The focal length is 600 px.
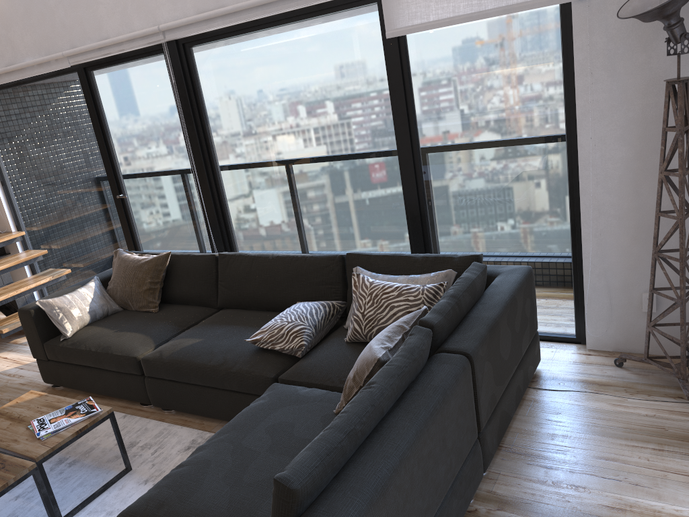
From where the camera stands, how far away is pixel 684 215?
2.55 meters

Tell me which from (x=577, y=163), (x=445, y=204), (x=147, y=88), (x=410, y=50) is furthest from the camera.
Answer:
(x=147, y=88)

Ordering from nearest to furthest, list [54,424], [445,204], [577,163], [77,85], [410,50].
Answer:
[54,424], [577,163], [410,50], [445,204], [77,85]

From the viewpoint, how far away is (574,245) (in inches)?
126

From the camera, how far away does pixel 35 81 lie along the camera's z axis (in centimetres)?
490

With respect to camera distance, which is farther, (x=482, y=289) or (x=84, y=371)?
(x=84, y=371)

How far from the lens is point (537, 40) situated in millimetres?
2967

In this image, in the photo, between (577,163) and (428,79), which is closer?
(577,163)

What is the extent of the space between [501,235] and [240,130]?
1897 mm

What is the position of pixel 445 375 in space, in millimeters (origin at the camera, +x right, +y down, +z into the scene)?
(360, 383, 2124)

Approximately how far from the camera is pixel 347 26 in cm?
344

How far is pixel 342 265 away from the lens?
337 cm

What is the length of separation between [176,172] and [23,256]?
202 cm

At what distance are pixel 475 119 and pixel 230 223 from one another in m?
2.01

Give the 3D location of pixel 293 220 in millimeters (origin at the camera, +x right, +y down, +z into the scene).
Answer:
(-355, -326, 4120)

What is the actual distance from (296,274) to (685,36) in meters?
2.20

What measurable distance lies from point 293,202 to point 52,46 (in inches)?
92.1

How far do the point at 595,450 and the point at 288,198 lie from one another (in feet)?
8.07

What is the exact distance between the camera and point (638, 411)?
2696mm

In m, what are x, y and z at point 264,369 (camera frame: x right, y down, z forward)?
(-0.39, 0.50, 2.92)

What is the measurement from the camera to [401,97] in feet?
11.1

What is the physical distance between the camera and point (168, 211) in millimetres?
4706
